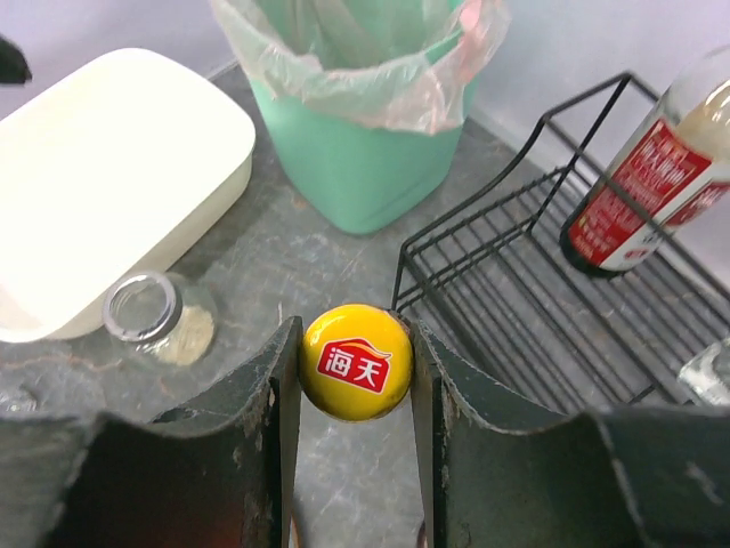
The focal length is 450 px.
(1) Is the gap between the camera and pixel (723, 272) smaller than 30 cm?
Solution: nope
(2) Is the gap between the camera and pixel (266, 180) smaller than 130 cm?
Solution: yep
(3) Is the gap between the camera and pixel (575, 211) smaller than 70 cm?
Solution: yep
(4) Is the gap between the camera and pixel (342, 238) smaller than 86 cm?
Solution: yep
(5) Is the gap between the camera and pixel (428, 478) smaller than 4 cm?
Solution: nope
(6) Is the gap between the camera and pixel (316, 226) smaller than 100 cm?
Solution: yep
